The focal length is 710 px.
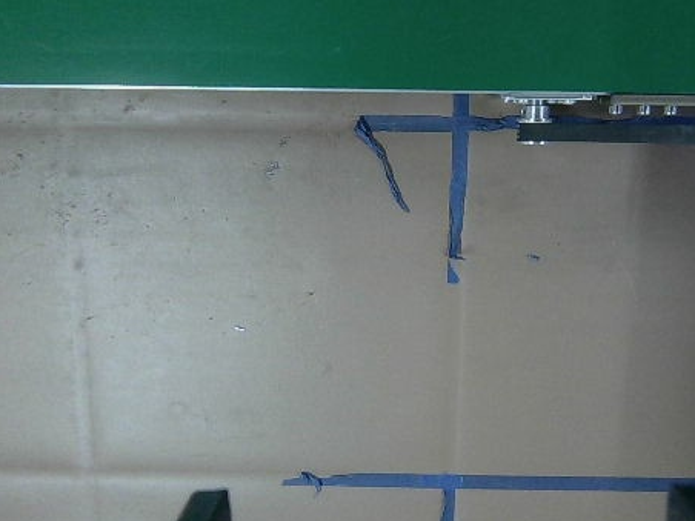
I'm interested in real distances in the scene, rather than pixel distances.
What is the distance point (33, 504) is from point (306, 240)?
10.66 inches

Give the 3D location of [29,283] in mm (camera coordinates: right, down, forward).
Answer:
(-207, 15, 481)

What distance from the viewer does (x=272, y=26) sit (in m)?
0.368

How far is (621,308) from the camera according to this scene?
45.0 cm

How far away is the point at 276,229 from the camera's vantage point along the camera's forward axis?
46.0cm

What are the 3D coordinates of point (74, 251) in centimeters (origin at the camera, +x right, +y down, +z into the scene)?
(-17.6, -0.6, 47.4)

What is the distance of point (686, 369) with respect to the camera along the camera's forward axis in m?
0.454

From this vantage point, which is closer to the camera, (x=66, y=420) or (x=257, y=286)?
(x=257, y=286)

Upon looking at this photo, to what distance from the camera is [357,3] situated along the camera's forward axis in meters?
0.362

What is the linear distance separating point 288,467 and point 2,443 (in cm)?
19.7

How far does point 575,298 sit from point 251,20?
0.261m

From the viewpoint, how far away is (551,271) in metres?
0.449

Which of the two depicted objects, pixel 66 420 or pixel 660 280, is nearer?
pixel 660 280

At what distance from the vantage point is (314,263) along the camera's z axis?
46.2 cm

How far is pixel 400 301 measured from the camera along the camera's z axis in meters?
0.462

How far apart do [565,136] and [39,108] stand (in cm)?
32.2

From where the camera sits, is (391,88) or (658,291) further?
(658,291)

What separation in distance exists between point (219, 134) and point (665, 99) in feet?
0.859

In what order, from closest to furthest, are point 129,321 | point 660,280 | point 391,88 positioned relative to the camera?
point 391,88 → point 660,280 → point 129,321

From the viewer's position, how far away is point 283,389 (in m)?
0.481

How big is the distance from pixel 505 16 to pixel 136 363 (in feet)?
1.053

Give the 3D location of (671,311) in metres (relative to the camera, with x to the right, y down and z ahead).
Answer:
(0.209, 0.033, 0.447)

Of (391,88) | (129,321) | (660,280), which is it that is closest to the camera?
(391,88)
